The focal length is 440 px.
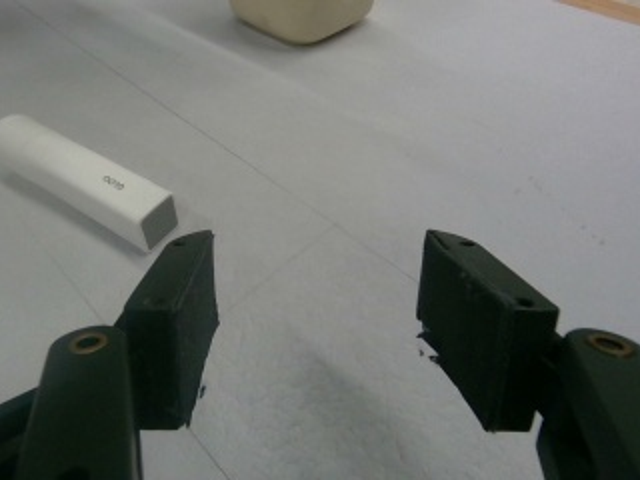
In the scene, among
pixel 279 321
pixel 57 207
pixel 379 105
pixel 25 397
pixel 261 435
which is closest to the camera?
pixel 25 397

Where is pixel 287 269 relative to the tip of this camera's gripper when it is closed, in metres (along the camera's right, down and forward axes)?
(-0.011, 0.005, 0.052)

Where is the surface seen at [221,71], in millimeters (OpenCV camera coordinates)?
(-59, -100, 253)

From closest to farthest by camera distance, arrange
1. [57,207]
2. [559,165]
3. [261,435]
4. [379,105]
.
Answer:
[261,435]
[57,207]
[559,165]
[379,105]

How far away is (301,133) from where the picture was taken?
22.0 cm

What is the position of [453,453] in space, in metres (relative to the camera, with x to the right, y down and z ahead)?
(0.038, 0.061, 0.129)

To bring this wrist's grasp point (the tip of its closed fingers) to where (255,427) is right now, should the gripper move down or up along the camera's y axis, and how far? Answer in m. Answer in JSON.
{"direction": "down", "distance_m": 0.049}

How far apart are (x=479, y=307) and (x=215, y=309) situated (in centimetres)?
5.3

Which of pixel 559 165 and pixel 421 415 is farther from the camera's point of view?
pixel 559 165

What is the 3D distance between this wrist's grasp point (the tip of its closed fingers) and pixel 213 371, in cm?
5.4

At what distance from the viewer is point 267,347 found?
144 mm

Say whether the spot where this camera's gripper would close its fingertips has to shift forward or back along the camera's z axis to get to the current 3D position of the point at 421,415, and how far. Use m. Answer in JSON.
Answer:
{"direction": "forward", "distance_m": 0.022}

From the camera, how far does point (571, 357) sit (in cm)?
6.7

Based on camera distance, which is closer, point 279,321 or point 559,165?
point 279,321

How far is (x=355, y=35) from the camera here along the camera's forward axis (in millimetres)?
293

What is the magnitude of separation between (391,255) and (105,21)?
265 mm

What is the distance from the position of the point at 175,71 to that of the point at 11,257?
146 mm

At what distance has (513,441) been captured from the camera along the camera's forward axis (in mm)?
133

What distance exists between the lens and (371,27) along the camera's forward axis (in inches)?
11.91

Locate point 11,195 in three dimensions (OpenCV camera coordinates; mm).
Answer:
(-135, -20, 177)

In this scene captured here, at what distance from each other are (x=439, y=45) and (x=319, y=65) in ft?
0.279

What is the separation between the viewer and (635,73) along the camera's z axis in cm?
28.3

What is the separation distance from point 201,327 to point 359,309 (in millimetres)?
83

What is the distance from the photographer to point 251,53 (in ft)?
0.883

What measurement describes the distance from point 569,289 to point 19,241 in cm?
21.3

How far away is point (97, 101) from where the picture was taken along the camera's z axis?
0.226 m

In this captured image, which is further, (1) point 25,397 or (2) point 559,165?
(2) point 559,165
